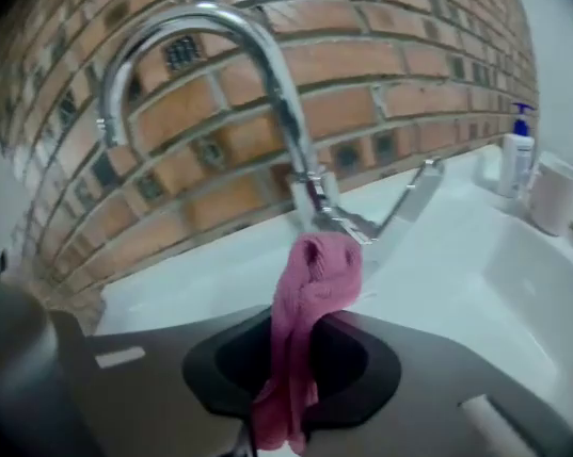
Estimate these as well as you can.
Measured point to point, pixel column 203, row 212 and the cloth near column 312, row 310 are 0.186 m apart.
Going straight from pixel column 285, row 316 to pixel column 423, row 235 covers 0.204 m.
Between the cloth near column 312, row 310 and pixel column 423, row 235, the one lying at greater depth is pixel column 423, row 235.
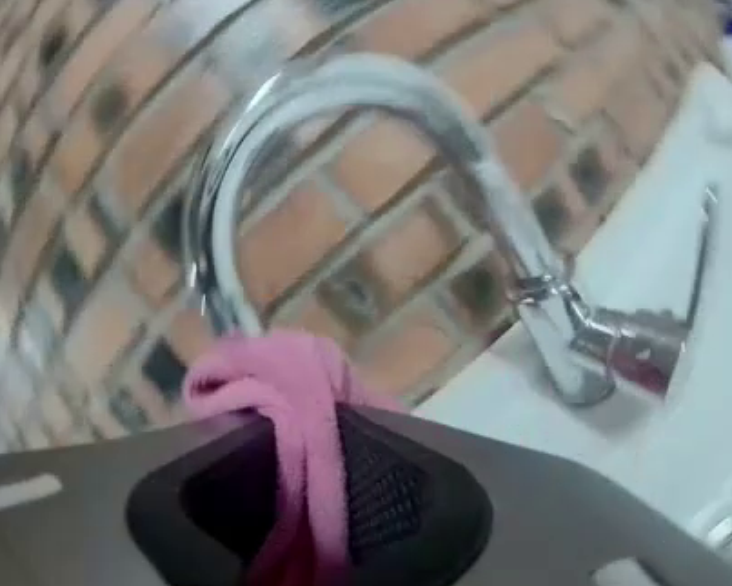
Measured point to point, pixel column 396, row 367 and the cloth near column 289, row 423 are 0.124 m apart.
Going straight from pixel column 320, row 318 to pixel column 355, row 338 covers 0.029 m.
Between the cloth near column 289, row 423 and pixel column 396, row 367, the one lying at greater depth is pixel column 396, row 367.
